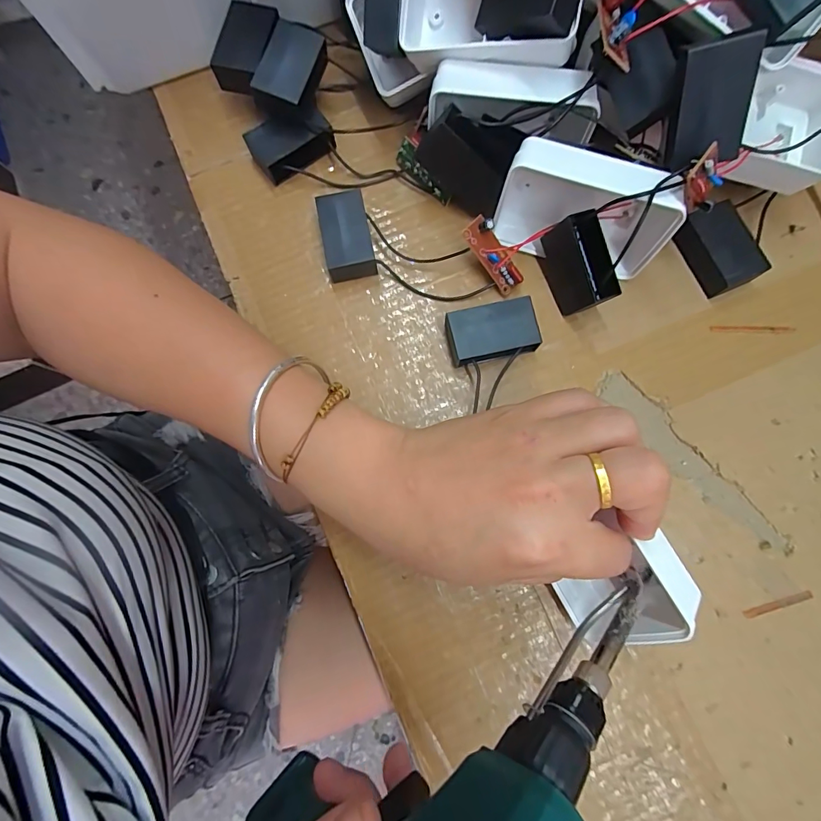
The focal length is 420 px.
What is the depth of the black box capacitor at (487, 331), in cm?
23.8
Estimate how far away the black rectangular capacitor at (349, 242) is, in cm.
24.9
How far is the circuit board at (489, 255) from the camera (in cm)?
23.9
